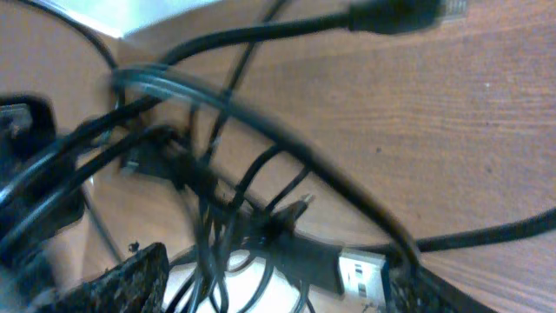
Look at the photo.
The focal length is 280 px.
shallower of the spot at pixel [338, 40] and the spot at pixel [29, 40] = the spot at pixel [338, 40]
shallower of the spot at pixel [274, 301] and the spot at pixel [241, 133] = the spot at pixel [274, 301]
shallower of the spot at pixel [293, 68] and the spot at pixel [473, 180] = the spot at pixel [473, 180]
the spot at pixel [400, 57] depth from viewpoint = 34 centimeters
